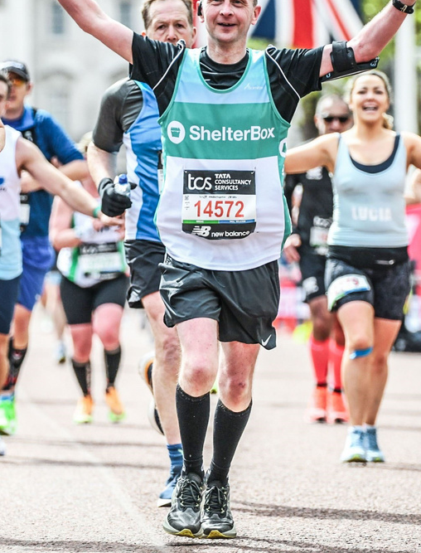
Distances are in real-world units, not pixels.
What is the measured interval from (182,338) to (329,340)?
5.76m

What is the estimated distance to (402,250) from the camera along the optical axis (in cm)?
869

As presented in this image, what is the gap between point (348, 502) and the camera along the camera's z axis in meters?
6.74

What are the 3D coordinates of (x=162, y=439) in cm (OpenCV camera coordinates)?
(-32, 107, 958)

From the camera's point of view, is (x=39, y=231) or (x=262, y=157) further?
(x=39, y=231)

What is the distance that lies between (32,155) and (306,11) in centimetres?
1107

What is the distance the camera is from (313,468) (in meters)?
8.07

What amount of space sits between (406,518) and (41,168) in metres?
2.98

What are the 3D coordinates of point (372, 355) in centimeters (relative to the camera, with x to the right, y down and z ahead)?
(94, 46, 844)

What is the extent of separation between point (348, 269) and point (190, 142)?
3.22 m

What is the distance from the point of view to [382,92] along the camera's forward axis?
28.5 ft

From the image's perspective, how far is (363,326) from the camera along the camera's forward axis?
831cm

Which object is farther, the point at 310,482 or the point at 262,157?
the point at 310,482

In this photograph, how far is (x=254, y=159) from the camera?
5563mm

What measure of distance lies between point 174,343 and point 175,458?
52 centimetres

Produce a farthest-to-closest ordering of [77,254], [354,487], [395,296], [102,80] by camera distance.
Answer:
[102,80] → [77,254] → [395,296] → [354,487]

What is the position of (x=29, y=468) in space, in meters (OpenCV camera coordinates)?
(-1.00, 1.06, 8.08)

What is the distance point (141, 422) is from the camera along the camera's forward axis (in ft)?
36.0

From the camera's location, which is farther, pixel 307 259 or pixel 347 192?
pixel 307 259

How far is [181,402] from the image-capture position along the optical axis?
5744 millimetres

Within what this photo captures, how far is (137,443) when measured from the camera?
9398mm

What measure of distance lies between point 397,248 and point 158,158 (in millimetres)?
2346

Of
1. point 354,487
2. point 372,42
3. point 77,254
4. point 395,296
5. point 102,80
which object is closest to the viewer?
point 372,42
